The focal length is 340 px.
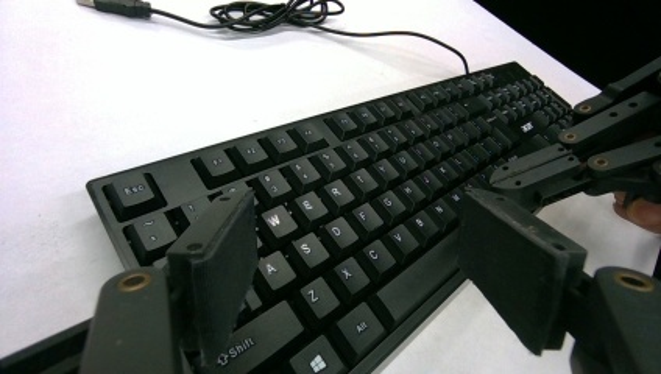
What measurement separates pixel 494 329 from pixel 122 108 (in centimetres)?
24.0

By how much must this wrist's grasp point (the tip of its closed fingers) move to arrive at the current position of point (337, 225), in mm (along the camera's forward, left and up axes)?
(51, 7, -12)

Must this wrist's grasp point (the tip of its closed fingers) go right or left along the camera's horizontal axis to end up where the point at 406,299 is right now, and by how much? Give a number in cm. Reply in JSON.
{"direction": "right", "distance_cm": 2.5}

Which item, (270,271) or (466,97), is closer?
(270,271)

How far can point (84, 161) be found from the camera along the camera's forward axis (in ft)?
0.533

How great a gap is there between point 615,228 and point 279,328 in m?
0.302

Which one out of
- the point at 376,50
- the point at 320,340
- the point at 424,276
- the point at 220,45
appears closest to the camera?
the point at 320,340

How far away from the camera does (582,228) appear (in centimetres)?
26.5

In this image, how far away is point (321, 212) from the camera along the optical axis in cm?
16.5

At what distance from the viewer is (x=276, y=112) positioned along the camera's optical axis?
0.755 feet

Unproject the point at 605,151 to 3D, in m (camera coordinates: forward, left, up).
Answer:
(0.178, -0.147, 0.018)

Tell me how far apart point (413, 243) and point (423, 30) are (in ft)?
1.097

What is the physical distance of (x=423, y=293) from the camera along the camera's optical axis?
160 millimetres

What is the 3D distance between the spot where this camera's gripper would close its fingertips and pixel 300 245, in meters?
0.048

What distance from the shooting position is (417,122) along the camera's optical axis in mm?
239

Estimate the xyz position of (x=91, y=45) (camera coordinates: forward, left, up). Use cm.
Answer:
(21.2, 15.1, 8.9)

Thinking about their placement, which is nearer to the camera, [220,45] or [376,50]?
[220,45]

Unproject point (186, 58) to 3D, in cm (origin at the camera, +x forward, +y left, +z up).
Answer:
(23.5, 10.0, 9.0)

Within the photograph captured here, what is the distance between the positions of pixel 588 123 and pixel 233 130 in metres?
0.199

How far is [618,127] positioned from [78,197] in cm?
26.4

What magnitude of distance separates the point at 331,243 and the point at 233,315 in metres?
0.076

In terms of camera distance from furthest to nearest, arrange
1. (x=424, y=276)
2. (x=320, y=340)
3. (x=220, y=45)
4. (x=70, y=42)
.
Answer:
(x=220, y=45)
(x=70, y=42)
(x=424, y=276)
(x=320, y=340)

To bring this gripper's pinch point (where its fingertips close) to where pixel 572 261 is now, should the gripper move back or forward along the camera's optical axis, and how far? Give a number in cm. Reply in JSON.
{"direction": "back", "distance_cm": 5.7}

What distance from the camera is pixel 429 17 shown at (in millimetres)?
448

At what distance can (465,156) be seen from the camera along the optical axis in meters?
0.234

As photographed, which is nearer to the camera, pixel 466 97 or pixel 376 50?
pixel 466 97

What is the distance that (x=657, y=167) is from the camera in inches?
5.77
